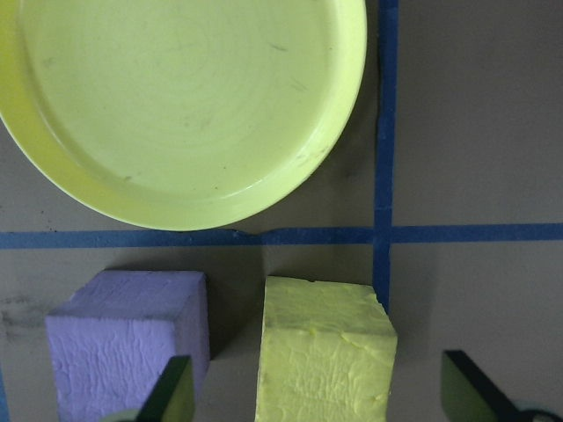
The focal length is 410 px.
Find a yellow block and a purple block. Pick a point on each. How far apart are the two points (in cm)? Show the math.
Yellow block: at (323, 347), depth ≈ 17.9 cm
Purple block: at (127, 344), depth ≈ 18.0 cm
Gap in the image plane ≈ 8.6 cm
Depth gap = 18.0 − 17.9 = 0.1 cm
Total distance = √(gap in the image plane² + depth gap²) = √(8.6² + 0.1²) = 8.6 cm
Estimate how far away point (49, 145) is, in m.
0.21
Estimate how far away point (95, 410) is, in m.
0.19
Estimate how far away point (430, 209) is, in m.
0.23
